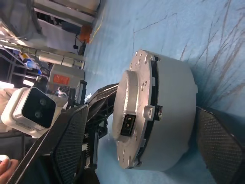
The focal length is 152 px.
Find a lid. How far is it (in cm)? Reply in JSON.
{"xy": [132, 115], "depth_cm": 9.4}
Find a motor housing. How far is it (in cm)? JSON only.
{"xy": [172, 115], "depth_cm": 8.5}
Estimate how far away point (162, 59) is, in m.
0.099
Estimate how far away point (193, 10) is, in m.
0.129
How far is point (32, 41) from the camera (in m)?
0.851
